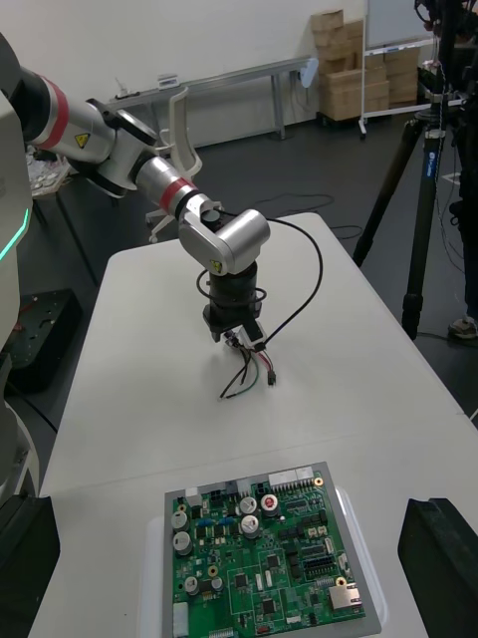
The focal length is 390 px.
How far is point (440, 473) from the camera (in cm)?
56.7
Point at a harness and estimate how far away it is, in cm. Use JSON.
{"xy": [271, 378], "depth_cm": 76.4}
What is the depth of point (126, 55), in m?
4.312
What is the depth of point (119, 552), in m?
0.556
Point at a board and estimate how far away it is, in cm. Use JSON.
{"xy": [265, 558], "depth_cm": 38.1}
